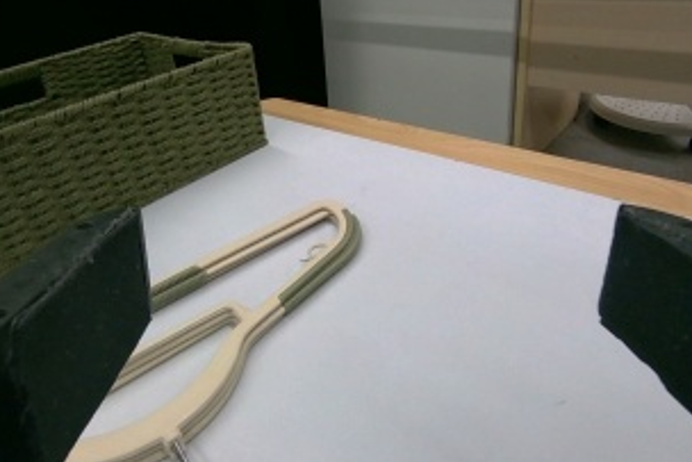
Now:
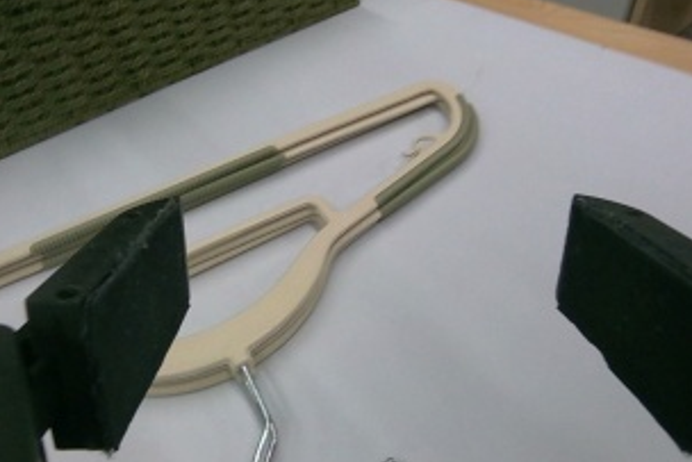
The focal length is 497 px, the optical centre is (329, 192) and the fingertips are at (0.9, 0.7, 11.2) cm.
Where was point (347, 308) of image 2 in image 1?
[260, 386]
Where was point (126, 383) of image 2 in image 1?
[65, 408]
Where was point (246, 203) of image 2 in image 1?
[175, 315]
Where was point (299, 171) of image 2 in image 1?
[218, 285]
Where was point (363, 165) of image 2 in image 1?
[269, 273]
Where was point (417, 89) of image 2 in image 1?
[313, 208]
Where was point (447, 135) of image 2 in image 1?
[335, 241]
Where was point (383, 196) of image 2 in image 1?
[285, 294]
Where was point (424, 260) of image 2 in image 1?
[320, 341]
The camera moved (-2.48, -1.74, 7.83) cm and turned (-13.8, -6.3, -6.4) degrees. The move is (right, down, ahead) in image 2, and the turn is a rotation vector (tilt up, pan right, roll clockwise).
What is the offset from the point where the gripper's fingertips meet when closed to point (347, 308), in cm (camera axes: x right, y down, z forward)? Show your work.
In image 1: (260, 386)
Lens distortion: small
Without the rotation = (260, 386) rotated by (13.8, 6.3, 6.4) degrees = (304, 251)
Disparity in y = 251 - 308 = -57 px
Pixels from centre = 251 - 192 = 59 px
Depth = (focal length * move down - pixels from centre * move ahead) / disparity = (497 * (-1.74) - 59 * 7.83) / (-57) = (-864.78 - 461.97) / (-57) = -1326.75 / (-57) = 23.3 cm
Right of the camera = (x - centre x) * depth / focal length = (347 - 329) * 23.3 / 497 = 0.8 cm
Down from the camera = (y - centre y) * depth / focal length = (308 - 192) * 23.3 / 497 = 5.4 cm
Offset = (right, down, depth) - fingertips = (0.8, 5.4, 23.3) - (0.9, 0.7, 11.2) = (-0.1, 4.7, 12.1) cm
Between the fingers? no
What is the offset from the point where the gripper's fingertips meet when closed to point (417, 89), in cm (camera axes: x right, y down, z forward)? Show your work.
In image 1: (313, 208)
Lens distortion: small
Without the rotation = (313, 208) rotated by (13.8, 6.3, 6.4) degrees = (373, 88)
Disparity in x = 373 - 417 = -44 px
Pixels from centre = 373 - 329 = 44 px
Depth = (focal length * move right - pixels from centre * move ahead) / disparity = (497 * (-2.48) - 44 * 7.83) / (-44) = (-1232.56 - 344.52) / (-44) = -1577.08 / (-44) = 35.8 cm
Right of the camera = (x - centre x) * depth / focal length = (417 - 329) * 35.8 / 497 = 6.3 cm
Down from the camera = (y - centre y) * depth / focal length = (89 - 192) * 35.8 / 497 = -7.4 cm
Offset = (right, down, depth) - fingertips = (6.3, -7.4, 35.8) - (0.9, 0.7, 11.2) = (5.4, -8.1, 24.6) cm
Between the fingers? no
